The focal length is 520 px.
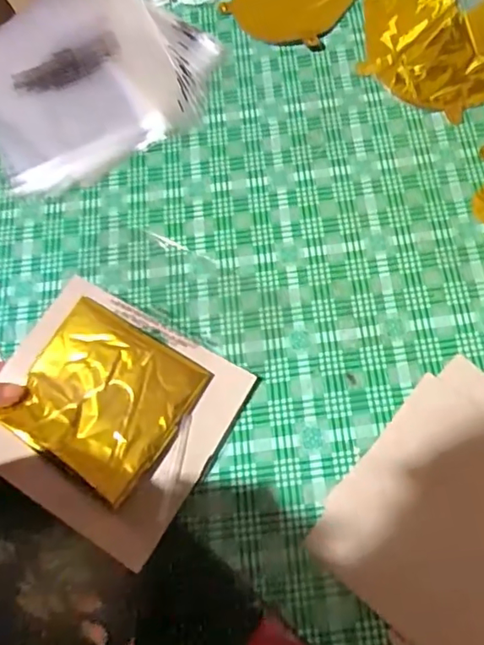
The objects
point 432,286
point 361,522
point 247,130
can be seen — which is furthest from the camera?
point 247,130

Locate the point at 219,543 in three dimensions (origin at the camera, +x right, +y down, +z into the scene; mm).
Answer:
(-16, 164, 405)

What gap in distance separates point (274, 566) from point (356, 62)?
0.468 m

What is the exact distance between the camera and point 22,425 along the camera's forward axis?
1.453 feet

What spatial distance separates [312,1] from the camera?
0.537 meters

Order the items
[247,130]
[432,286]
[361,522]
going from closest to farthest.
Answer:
[361,522] < [432,286] < [247,130]

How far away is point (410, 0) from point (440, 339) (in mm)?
370

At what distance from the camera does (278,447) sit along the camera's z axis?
42.1 centimetres

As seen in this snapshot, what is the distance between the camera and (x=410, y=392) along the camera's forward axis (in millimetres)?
421

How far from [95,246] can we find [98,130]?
12.4 cm

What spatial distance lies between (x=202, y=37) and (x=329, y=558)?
50.7cm

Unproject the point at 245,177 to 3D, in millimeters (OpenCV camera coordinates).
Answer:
(4, -139, 493)

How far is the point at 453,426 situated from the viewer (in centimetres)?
40.8

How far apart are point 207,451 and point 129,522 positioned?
0.074 meters

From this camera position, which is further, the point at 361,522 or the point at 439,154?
the point at 439,154

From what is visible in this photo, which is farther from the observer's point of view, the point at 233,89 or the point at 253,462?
the point at 233,89

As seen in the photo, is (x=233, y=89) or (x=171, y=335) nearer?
(x=171, y=335)

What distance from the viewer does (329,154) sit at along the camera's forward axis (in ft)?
1.615

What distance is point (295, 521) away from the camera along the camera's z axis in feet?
1.323

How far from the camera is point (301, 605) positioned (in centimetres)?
38.6

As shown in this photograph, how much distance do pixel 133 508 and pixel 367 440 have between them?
7.29 inches

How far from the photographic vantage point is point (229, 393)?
0.436 meters

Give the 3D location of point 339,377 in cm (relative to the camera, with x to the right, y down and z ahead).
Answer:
(8.1, 4.5, 43.1)
